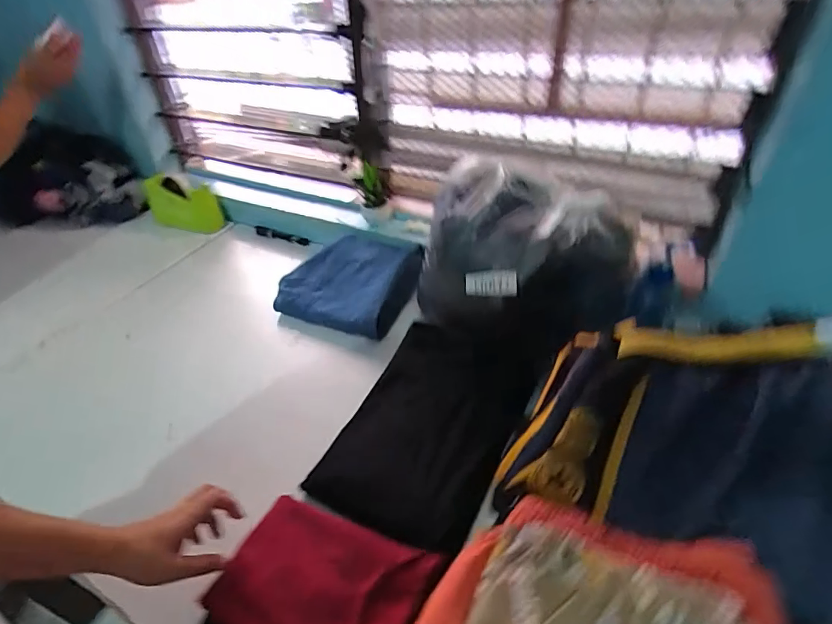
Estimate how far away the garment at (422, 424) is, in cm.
59.5
